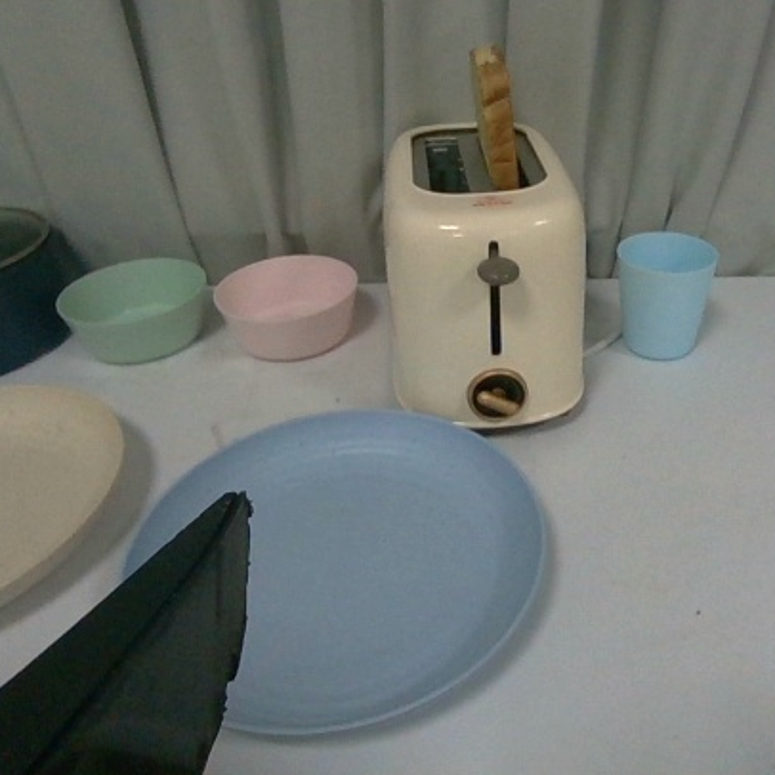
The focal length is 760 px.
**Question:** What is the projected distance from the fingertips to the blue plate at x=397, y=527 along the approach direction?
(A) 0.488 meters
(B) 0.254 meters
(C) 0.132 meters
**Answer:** (B) 0.254 meters

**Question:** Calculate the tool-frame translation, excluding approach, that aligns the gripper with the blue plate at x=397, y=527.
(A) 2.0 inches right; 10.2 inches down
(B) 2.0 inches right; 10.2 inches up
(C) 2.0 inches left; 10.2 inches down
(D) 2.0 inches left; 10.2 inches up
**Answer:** (C) 2.0 inches left; 10.2 inches down

